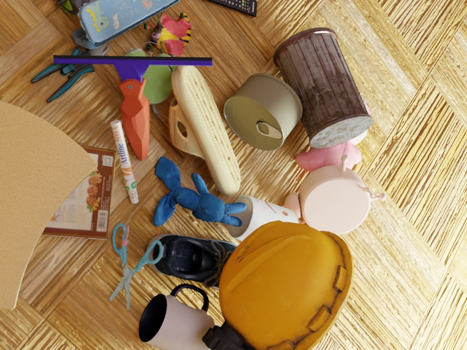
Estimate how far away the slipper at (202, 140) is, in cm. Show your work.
Edge pixels: (181, 66), (226, 196)
Physical size parallel to the image plane ≈ 24.0 cm
Size in pixels = √((226 - 181)² + (196 - 66)²) = 138 px
Focal length ≈ 560 px
Distance = focal length × physical size / size in pixels = 560 × 24.0 / 138 = 97.4 cm
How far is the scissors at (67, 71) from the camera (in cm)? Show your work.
Edge pixels: (47, 98), (107, 52)
Physical size parallel to the image plane ≈ 12.2 cm
Size in pixels = √((107 - 47)² + (98 - 52)²) = 76 px
Distance = focal length × physical size / size in pixels = 560 × 12.2 / 76 = 89.9 cm
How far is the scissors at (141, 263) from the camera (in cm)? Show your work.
Edge pixels: (128, 226), (128, 310)
Physical size parallel to the image plane ≈ 13.2 cm
Size in pixels = 310 - 226 = 84 px
Distance = focal length × physical size / size in pixels = 560 × 13.2 / 84 = 88.0 cm
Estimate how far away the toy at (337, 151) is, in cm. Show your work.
Edge pixels: (296, 156), (367, 132)
Physical size parallel to the image plane ≈ 15.5 cm
Size in pixels = √((367 - 296)² + (156 - 132)²) = 75 px
Distance = focal length × physical size / size in pixels = 560 × 15.5 / 75 = 115.7 cm
